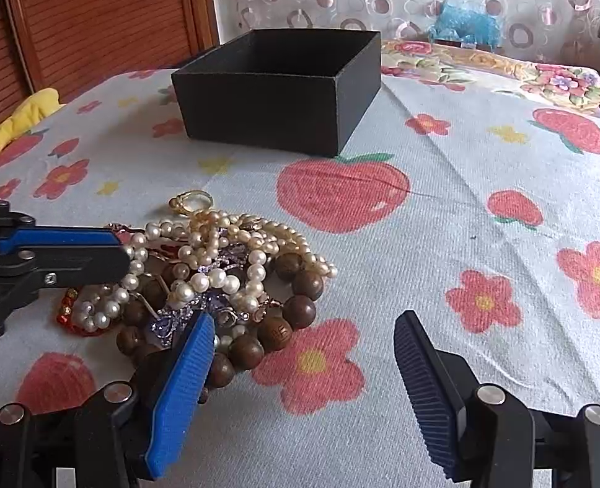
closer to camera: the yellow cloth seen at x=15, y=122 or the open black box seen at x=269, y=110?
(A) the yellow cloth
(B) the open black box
B
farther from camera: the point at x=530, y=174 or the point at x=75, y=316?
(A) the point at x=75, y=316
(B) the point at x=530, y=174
B
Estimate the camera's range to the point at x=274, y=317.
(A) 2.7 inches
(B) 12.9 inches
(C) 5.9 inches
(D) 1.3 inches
C
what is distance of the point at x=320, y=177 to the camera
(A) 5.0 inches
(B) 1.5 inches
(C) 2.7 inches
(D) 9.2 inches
D
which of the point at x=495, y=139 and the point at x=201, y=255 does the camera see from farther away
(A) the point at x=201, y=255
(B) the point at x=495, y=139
B
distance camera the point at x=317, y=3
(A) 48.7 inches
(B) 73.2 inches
B
